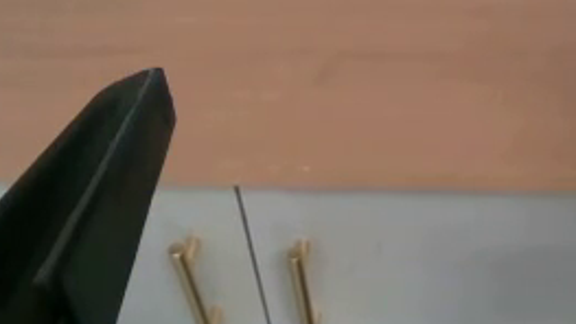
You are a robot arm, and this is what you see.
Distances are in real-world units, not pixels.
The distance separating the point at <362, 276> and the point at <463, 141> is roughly 147mm.
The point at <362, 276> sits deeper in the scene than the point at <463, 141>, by 93mm.
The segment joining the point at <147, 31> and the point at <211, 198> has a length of 161mm.
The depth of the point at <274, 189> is 458mm.
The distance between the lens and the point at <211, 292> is 578mm.
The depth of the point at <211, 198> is 472mm.
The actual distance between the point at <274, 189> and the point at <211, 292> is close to 156mm.
